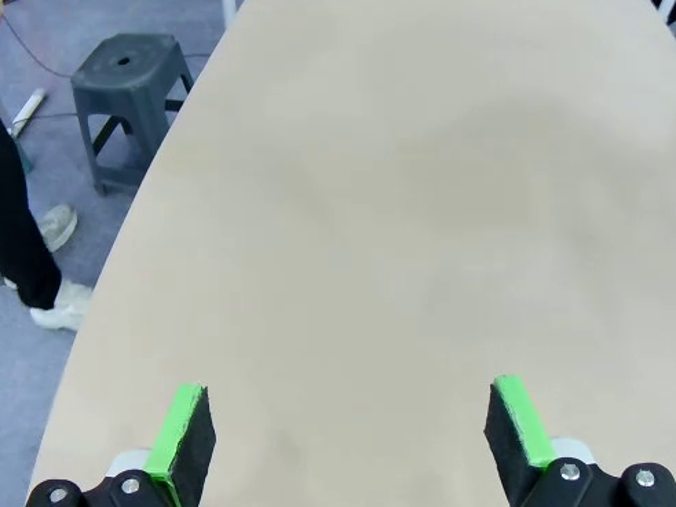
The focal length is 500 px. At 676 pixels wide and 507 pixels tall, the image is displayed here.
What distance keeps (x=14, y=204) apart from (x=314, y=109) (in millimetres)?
819

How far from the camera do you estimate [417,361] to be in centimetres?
30.2

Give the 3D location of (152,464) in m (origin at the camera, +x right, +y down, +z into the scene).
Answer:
(-0.041, 0.046, 0.098)

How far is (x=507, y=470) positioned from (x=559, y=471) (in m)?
0.023

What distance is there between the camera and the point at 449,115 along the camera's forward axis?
42.9 centimetres

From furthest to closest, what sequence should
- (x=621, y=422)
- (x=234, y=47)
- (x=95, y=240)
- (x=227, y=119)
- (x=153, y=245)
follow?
(x=95, y=240) > (x=234, y=47) > (x=227, y=119) > (x=153, y=245) > (x=621, y=422)

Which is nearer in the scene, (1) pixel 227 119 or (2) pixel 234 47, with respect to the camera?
(1) pixel 227 119

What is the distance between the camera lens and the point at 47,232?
1.341 meters

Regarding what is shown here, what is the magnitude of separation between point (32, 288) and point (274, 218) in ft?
3.321

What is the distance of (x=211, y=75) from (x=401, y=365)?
325 millimetres

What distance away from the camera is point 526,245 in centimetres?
35.4

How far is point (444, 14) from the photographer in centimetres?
53.2

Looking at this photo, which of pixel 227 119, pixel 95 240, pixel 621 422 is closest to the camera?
pixel 621 422

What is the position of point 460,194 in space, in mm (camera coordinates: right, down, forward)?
(94, -45, 377)

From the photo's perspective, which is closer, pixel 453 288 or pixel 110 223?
pixel 453 288

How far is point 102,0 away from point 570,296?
269.6 cm

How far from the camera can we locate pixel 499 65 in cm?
47.9

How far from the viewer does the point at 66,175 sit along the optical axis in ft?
5.030

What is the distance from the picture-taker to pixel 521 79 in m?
0.468

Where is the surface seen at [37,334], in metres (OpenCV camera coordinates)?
(-0.840, 0.223, 1.214)

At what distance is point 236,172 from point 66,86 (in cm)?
188.3

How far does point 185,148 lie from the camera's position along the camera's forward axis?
39.4 cm

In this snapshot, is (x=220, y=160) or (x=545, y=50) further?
(x=545, y=50)
